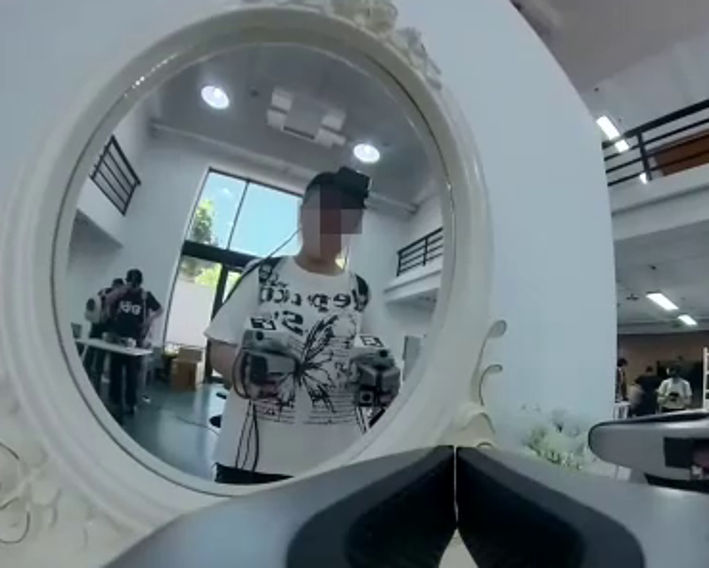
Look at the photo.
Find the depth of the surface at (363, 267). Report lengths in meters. Maybe 0.361 meters.
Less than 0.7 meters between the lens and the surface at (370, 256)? Yes
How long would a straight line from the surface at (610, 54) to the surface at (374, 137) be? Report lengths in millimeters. Approximately 4268 millimeters.
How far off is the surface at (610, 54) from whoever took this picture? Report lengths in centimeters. That's 211.1 centimeters.
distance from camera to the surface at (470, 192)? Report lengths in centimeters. I'd estimate 37.0 centimeters.
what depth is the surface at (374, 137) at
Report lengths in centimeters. 39.1 centimeters from the camera.
